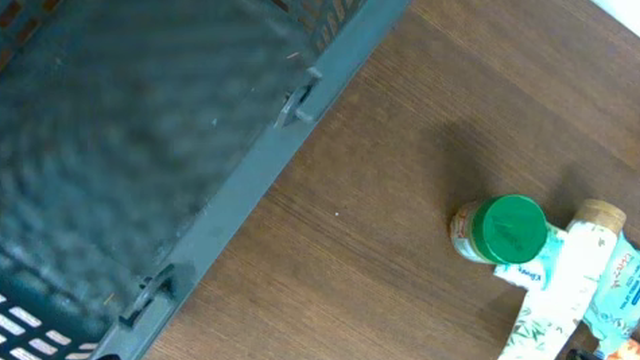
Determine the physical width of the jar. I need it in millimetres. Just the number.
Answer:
61
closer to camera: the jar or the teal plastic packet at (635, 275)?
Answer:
jar
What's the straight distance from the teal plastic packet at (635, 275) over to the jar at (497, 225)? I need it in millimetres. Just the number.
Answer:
201
